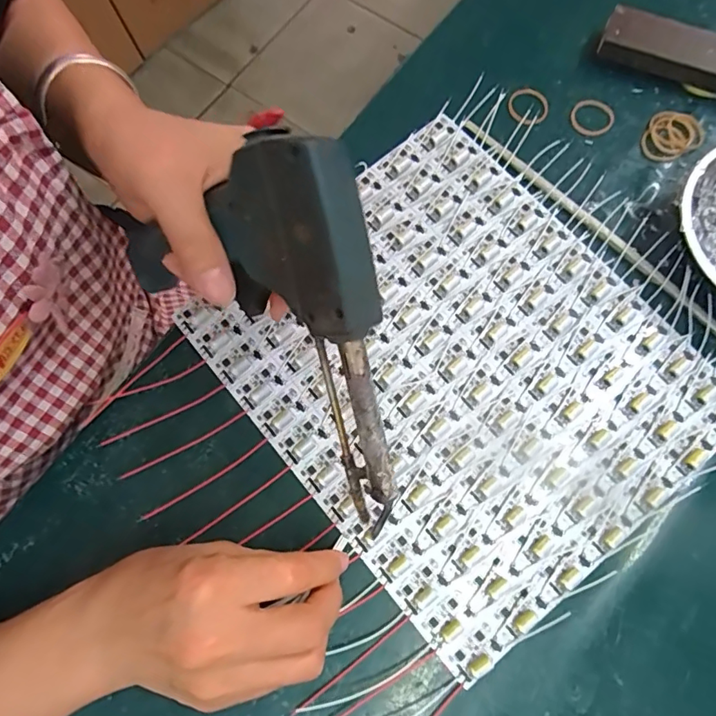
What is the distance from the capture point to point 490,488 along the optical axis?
10.99 inches

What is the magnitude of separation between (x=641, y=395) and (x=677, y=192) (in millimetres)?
155

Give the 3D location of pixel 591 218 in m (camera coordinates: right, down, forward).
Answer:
(0.160, -0.094, 0.330)

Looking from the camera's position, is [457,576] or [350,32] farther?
[350,32]

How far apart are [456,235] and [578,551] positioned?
21.5 cm

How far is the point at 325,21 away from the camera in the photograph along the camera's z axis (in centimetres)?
139.3

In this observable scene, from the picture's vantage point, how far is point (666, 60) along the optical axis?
35.2cm

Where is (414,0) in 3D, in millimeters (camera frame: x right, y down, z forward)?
(143, -868, 1241)

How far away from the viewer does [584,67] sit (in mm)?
383

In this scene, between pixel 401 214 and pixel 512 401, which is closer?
pixel 512 401

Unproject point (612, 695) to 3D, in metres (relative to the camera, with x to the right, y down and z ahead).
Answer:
(0.139, 0.184, 0.248)

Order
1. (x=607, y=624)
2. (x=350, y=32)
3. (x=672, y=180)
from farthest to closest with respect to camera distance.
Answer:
(x=350, y=32) → (x=672, y=180) → (x=607, y=624)

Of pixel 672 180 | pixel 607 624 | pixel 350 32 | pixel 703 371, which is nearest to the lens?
pixel 607 624

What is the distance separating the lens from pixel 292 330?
0.325 metres

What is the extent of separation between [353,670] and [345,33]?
1516mm

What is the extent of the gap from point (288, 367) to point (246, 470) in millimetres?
70

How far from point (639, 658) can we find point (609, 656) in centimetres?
1.6

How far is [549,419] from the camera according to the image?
29.5cm

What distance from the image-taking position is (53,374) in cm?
28.4

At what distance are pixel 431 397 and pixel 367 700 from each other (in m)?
0.175

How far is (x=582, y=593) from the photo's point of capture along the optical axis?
0.260 metres

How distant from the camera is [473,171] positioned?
35.0cm

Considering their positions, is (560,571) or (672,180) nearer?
(560,571)
